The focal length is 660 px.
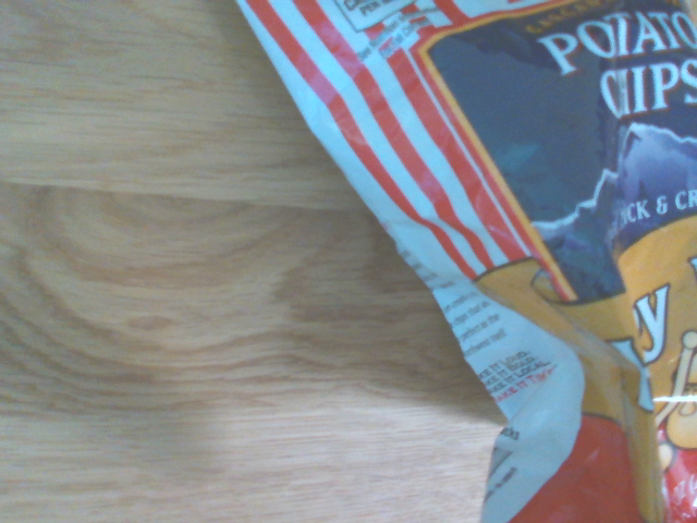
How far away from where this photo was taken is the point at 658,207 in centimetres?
14.2

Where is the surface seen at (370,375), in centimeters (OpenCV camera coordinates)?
(0.5, 3.0, 16.8)

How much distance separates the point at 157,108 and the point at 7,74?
2.9 cm

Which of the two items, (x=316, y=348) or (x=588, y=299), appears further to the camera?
(x=316, y=348)

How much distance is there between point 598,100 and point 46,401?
0.126 metres

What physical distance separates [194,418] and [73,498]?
2.9cm

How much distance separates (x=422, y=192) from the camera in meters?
0.130

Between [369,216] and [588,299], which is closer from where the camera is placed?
[588,299]

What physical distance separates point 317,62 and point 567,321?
0.230ft

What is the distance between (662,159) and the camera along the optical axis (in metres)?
0.141

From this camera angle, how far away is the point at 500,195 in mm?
121

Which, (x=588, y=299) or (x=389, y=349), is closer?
(x=588, y=299)

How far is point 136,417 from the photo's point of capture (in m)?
0.146

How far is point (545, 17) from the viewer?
13.0 cm

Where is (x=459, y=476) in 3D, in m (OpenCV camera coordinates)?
(0.029, 0.060, 0.179)

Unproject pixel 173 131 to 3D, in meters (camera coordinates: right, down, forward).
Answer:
(-0.039, -0.027, 0.146)

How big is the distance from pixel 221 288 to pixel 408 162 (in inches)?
2.10

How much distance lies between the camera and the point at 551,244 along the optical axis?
0.118m

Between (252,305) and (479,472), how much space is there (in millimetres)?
80

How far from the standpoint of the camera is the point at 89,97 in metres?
0.140

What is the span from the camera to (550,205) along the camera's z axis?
0.119m
